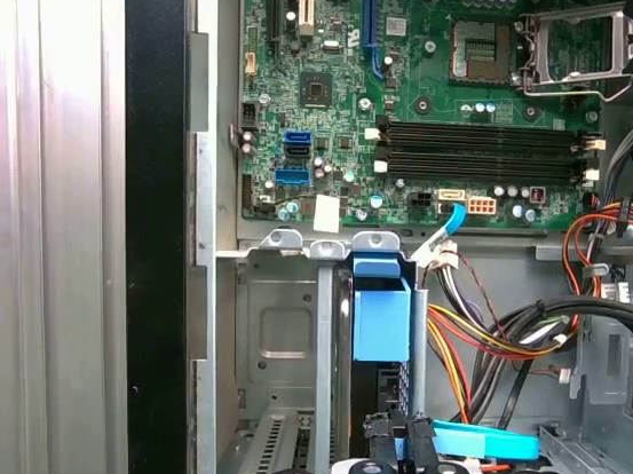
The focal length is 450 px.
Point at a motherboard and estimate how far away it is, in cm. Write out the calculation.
Pixel: (385, 108)
Endpoints: (242, 110), (600, 113)
Span in pixels = sqrt((600 - 242)^2 + (113 - 110)^2) = 358 px
Actual span: about 24.2 cm
Distance = focal length * actual span / span in pixels = 450 * 24.2 / 358 = 30.4 cm
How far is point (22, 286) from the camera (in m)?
0.304
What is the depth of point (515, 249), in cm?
32.6
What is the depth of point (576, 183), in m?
0.310
